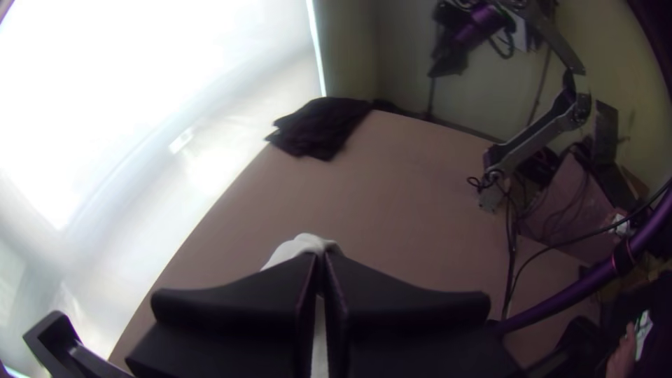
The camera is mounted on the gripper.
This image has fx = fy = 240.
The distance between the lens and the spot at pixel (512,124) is 154.2 centimetres.
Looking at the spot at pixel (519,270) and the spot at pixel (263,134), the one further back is the spot at pixel (263,134).
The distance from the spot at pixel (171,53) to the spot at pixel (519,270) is 100.9 centimetres.
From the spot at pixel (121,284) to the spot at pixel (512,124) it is 265.2 centimetres.
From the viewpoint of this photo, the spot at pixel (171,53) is 46.8 centimetres away.
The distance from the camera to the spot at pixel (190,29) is 47.8 centimetres.
